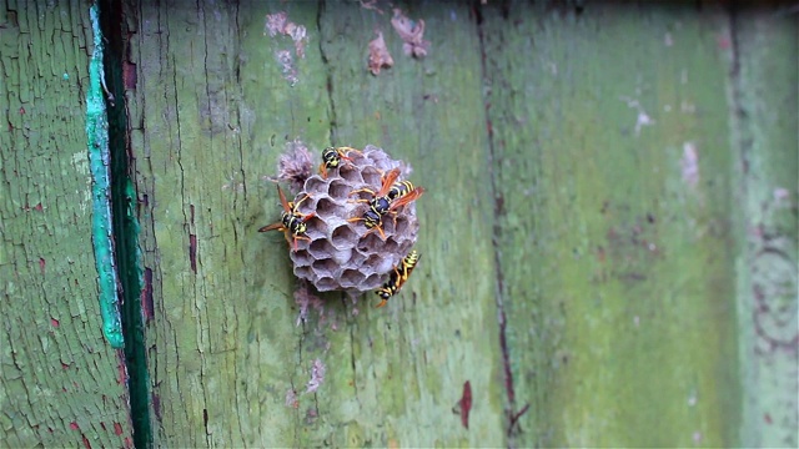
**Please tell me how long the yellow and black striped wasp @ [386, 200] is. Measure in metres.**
0.017 m

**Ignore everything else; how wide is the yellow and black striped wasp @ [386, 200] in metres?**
0.010 m

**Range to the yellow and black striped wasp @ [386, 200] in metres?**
0.266 m

